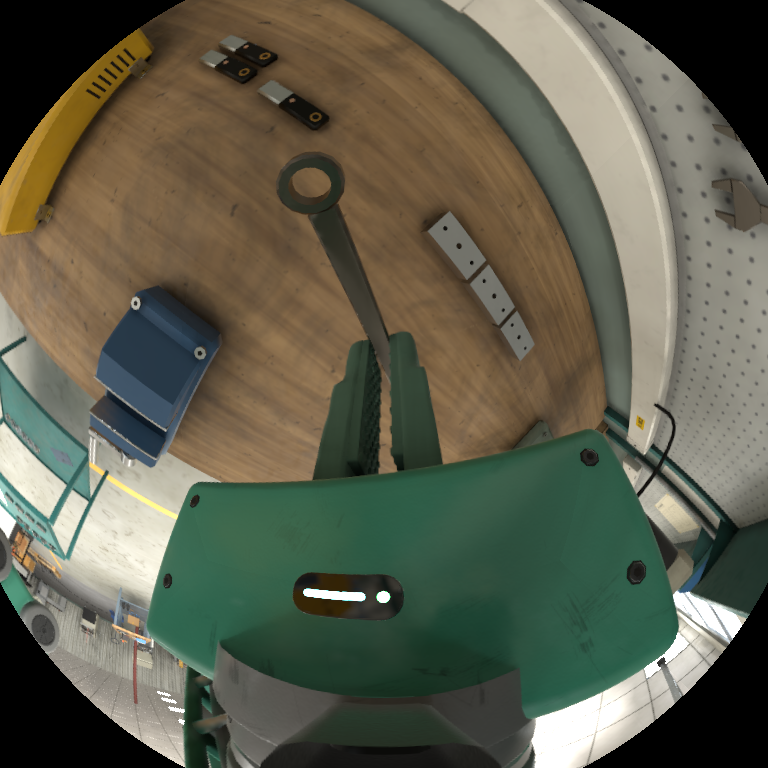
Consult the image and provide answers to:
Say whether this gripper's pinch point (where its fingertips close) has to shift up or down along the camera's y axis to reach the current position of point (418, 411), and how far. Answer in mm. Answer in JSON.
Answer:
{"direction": "down", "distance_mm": 34}

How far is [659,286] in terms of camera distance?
0.576ft

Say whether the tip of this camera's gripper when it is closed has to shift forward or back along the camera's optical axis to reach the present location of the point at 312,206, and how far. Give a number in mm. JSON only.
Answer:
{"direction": "back", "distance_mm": 86}

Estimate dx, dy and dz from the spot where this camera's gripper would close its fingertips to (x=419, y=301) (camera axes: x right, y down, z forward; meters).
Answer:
(0.044, -0.079, 0.174)

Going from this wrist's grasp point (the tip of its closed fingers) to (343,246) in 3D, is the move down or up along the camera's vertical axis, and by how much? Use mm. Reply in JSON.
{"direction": "up", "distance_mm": 18}

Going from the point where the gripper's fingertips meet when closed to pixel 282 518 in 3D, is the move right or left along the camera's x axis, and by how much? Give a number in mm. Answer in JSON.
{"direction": "left", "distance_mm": 22}

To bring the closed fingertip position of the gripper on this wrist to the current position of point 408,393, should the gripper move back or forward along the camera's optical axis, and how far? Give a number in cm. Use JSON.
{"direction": "back", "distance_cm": 5.9}

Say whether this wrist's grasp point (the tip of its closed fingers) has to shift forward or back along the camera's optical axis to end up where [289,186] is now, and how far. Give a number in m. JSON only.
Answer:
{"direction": "back", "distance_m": 0.092}

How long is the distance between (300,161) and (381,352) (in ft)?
0.308

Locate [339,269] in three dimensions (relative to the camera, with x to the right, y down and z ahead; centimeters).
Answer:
(-1.5, -3.8, 8.1)

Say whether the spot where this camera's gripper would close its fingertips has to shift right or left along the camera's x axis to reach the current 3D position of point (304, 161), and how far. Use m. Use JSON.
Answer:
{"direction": "left", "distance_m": 0.020}

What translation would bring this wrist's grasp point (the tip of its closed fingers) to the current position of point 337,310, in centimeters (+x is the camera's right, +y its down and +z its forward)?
(-5.6, -6.1, 15.2)

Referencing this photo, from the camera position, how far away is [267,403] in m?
0.324

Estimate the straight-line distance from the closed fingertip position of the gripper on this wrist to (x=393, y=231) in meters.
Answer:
0.197

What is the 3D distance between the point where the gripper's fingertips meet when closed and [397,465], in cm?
8.7

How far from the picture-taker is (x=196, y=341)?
0.217m

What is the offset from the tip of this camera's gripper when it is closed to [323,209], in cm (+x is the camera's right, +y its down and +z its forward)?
(-1.8, -2.3, -8.4)

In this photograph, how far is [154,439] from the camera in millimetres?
230
